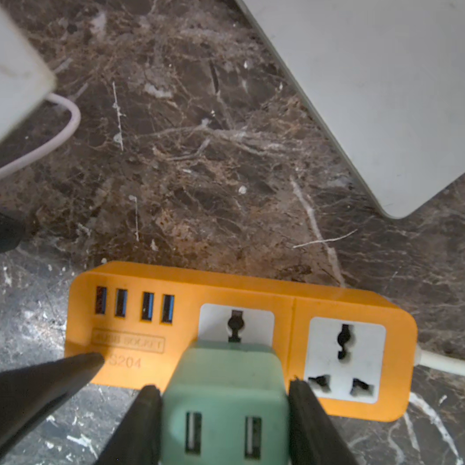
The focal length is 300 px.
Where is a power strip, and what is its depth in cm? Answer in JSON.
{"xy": [341, 337], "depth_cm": 13.7}
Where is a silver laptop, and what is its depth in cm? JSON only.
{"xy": [426, 59], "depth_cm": 14.5}
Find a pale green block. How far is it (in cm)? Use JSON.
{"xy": [227, 381], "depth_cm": 9.2}
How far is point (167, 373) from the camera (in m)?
0.136
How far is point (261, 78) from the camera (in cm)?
16.1
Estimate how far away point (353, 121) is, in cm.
14.7
